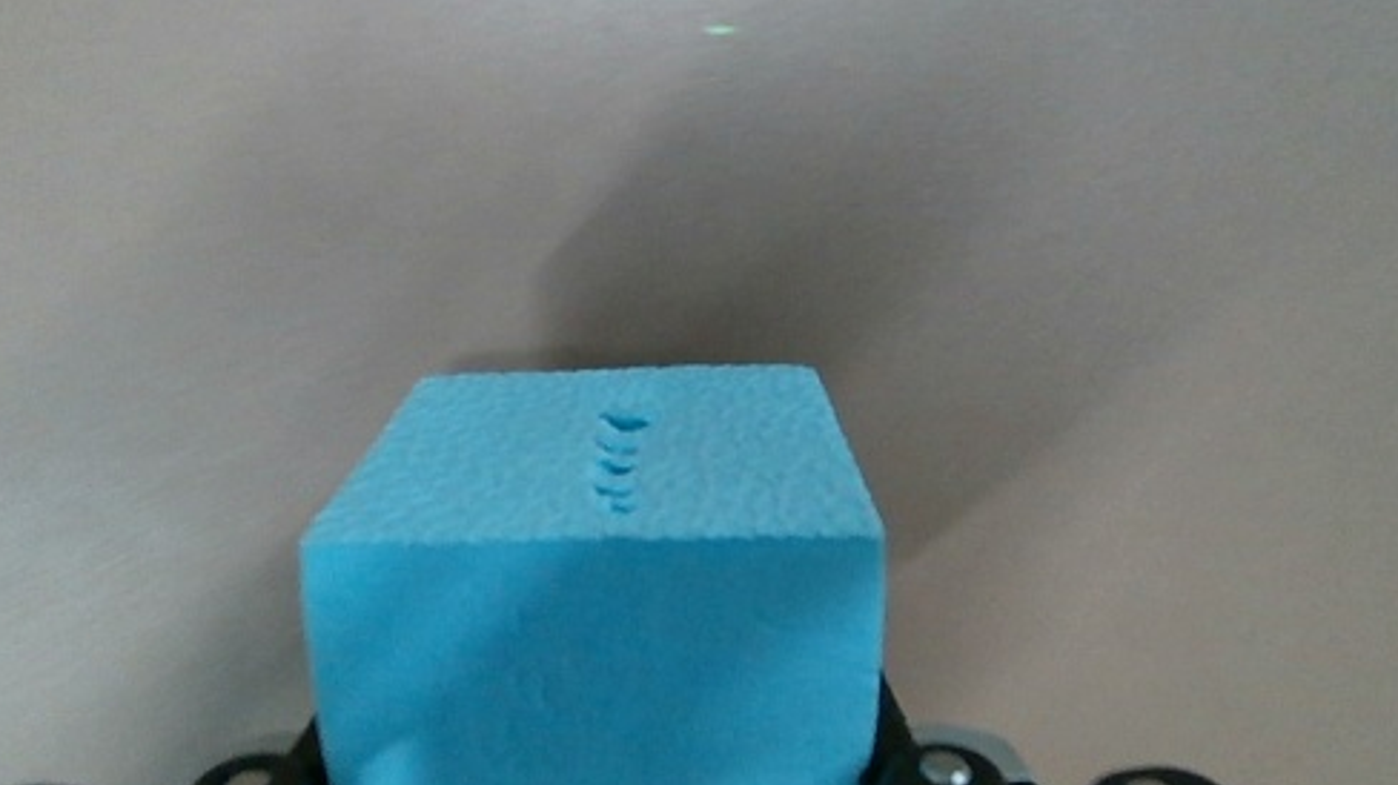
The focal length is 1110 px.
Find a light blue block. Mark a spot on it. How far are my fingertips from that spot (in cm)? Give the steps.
Where the fingertips would meet: pixel (621, 657), depth ~ 16.4 cm
Light blue block: pixel (594, 591), depth ~ 11.2 cm
Ahead = object depth - fingertip depth = 11.2 - 16.4 = -5.2 cm
Right of the fingertips ~ 0.1 cm
Down from the fingertips ~ -2.6 cm
Straight-line distance = sqrt(ahead**2 + right**2 + down**2) = sqrt((-5.2)**2 + 0.1**2 + (-2.6)**2) = 5.8 cm
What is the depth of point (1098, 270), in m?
0.193
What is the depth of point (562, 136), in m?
0.184
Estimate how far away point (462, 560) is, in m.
0.111
